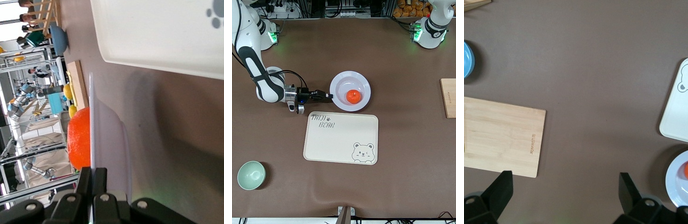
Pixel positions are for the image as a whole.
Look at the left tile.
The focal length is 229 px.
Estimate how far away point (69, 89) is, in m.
1.141
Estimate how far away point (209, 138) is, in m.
0.172
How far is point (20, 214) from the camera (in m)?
0.103
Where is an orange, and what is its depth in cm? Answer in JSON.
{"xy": [79, 138], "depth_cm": 22.7}
